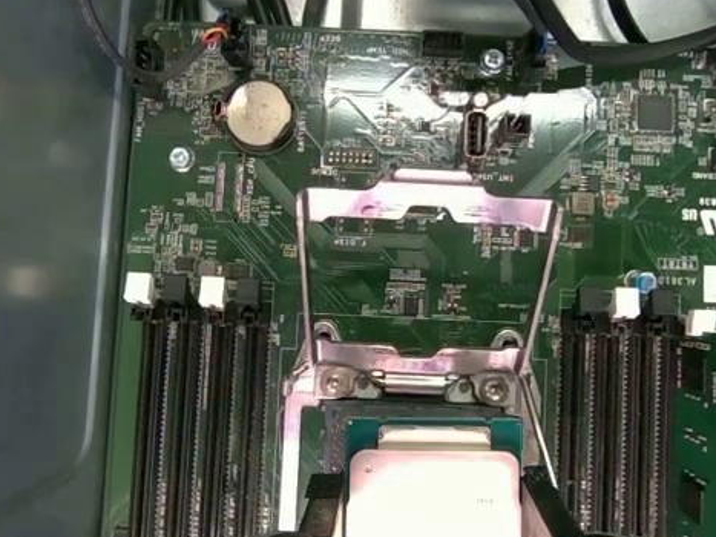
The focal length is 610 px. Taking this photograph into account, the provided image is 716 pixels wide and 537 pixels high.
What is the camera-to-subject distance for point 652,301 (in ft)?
0.54

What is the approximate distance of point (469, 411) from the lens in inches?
6.31

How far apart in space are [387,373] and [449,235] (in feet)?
0.15

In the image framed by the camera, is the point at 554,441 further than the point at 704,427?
Yes

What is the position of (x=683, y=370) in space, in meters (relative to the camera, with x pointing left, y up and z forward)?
(-0.093, -0.029, 0.168)

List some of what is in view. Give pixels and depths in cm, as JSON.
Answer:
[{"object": "green motherboard", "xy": [646, 180], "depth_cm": 18.2}, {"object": "cpu cover", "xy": [423, 198], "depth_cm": 13.7}]

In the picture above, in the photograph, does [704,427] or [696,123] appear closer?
[704,427]

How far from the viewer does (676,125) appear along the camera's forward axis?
0.18 m

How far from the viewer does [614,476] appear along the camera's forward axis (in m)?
0.18

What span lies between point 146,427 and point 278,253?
64 millimetres

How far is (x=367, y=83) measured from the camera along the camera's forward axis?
188 millimetres

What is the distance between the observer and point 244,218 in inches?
7.40

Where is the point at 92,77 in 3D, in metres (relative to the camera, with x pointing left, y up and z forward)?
(0.074, 0.053, 0.171)

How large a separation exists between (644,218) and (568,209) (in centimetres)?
2.4

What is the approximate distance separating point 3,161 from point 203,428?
0.297 ft

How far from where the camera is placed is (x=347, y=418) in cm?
15.8

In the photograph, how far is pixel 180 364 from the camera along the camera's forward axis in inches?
7.23
